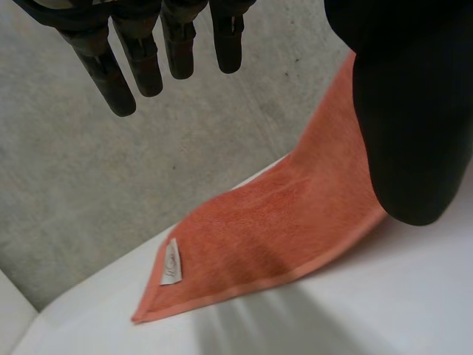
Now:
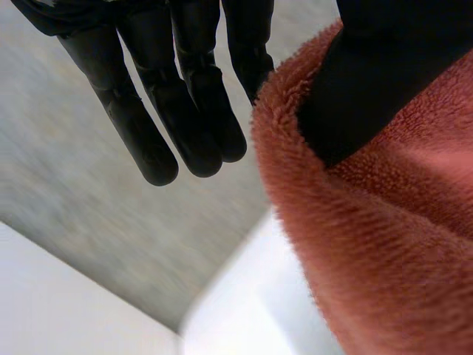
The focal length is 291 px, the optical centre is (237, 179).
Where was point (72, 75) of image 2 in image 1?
[21, 25]
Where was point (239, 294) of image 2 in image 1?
[107, 289]
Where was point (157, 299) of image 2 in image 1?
[32, 272]
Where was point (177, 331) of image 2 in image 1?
[40, 311]
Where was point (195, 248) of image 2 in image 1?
[90, 233]
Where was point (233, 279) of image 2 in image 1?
[112, 274]
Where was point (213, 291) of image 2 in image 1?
[92, 281]
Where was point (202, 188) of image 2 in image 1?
[117, 178]
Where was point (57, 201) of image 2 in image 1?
out of view
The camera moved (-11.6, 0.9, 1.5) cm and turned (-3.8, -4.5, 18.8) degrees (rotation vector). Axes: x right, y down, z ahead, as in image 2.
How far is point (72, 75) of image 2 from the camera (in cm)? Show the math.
In image 1: (21, 25)
Lens distortion: small
Corrected for the turn = (21, 25) rotated by (3.8, 4.5, -18.8) degrees = (10, 83)
Disparity in x = 10 - 72 = -62 px
Pixels from centre = 10 - 237 = -227 px
Depth = (focal length * move right - pixels from centre * move ahead) / disparity = (291 * (-11.6) - (-227) * 1.5) / (-62) = (-3375.6 - (-340.5)) / (-62) = -3035.1 / (-62) = 49.0 cm
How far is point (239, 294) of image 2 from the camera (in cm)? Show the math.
In image 1: (107, 289)
Lens distortion: small
Corrected for the turn = (107, 289) rotated by (3.8, 4.5, -18.8) degrees = (173, 295)
Disparity in x = 173 - 239 = -66 px
Pixels from centre = 173 - 237 = -64 px
Depth = (focal length * move right - pixels from centre * move ahead) / disparity = (291 * (-11.6) - (-64) * 1.5) / (-66) = (-3375.6 - (-96)) / (-66) = -3279.6 / (-66) = 49.7 cm
